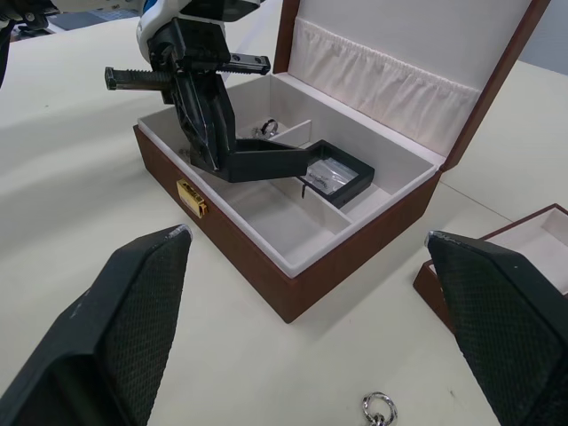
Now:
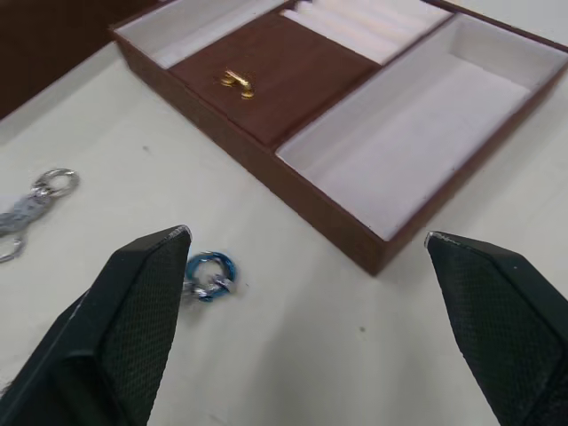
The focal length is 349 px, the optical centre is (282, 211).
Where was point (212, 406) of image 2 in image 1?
out of view
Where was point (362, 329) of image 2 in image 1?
out of view
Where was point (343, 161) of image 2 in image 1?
out of view
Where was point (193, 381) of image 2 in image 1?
out of view
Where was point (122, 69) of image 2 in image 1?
[404, 284]
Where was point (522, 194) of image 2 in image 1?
out of view
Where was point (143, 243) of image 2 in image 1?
on the gripper
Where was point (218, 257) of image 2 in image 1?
out of view
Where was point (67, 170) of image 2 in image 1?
[383, 395]
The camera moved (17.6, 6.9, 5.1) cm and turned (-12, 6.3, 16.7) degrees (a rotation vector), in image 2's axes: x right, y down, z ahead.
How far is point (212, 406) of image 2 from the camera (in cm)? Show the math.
In image 1: out of view, so can't triangulate
Depth by eye ≈ 12.2 cm
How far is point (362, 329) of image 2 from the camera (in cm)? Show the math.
In image 1: out of view, so can't triangulate
Depth by eye ≈ 13.2 cm
